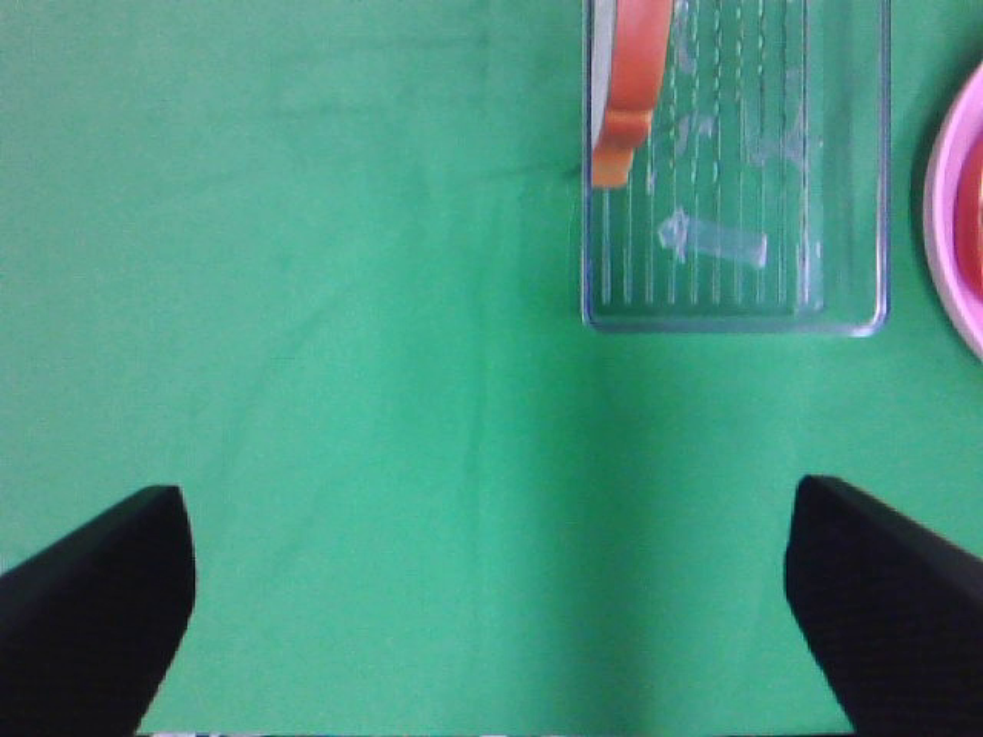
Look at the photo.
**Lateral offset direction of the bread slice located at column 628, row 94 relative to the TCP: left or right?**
Looks like right.

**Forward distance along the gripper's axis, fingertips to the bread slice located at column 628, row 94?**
Approximately 17.7cm.

